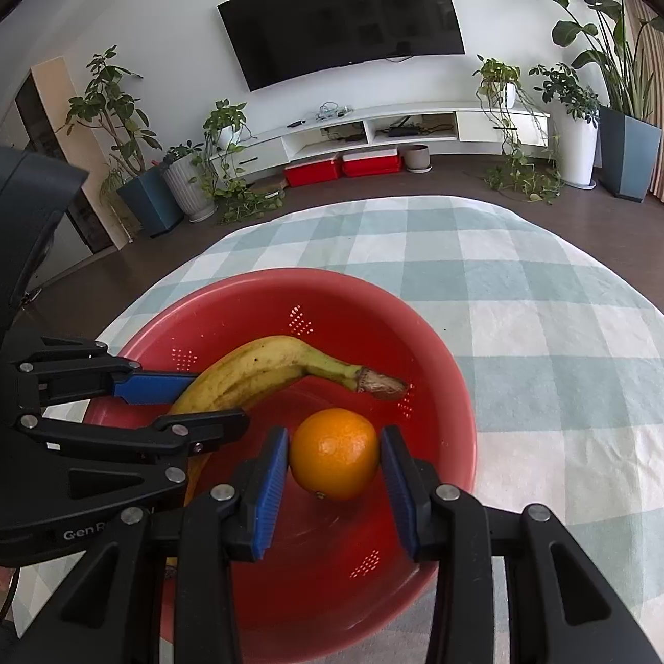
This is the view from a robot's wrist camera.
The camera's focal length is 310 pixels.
[request] What's the z-distance of the red bowl from the camera? Report lengths in cm.
[reply] It's 10.7 cm away.
[request] What's the grasp width for the large orange? Report lengths in cm.
[reply] About 3.4 cm, judging by the image.
[request] How far away from the viewer does the green-and-white checked cloth sit? Report lengths in cm.
[reply] About 13.2 cm.
